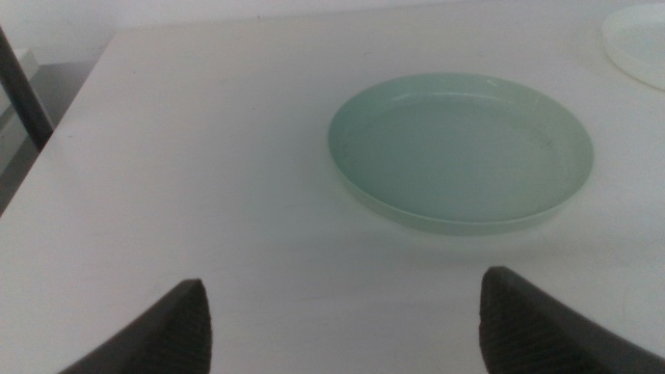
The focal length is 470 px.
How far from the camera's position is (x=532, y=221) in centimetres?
29.6

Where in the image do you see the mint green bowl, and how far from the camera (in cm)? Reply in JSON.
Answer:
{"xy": [460, 151], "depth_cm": 36.0}

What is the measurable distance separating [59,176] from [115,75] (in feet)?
0.535

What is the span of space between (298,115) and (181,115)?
10.6 centimetres

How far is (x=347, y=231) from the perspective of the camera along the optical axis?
30.7cm

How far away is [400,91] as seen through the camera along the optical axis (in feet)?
1.354

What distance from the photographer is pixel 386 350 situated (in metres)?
0.241

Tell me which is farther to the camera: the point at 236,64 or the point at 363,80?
the point at 236,64

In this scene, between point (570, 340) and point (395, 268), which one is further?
point (395, 268)

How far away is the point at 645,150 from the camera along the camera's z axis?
0.356m

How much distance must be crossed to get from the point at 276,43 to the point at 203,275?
12.92 inches

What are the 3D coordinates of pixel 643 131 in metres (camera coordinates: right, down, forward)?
(0.246, -0.044, 0.374)

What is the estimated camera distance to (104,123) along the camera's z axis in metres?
0.420

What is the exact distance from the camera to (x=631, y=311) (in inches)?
9.82

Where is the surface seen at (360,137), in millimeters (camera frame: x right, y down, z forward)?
(22, -40, 378)

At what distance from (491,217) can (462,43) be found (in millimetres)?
267

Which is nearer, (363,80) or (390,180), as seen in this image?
(390,180)

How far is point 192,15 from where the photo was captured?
0.569m

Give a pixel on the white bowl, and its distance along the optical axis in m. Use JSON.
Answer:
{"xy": [635, 42], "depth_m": 0.494}
